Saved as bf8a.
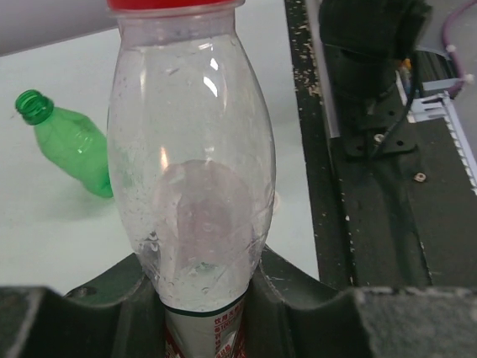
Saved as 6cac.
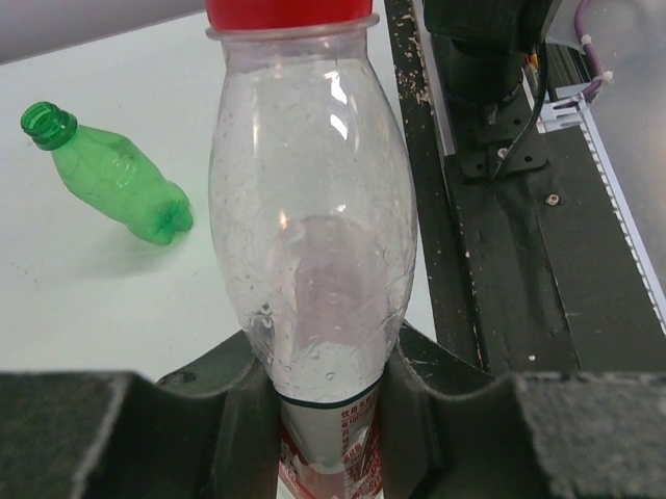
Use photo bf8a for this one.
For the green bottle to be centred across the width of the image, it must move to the right.
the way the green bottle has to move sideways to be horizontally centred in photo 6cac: right.
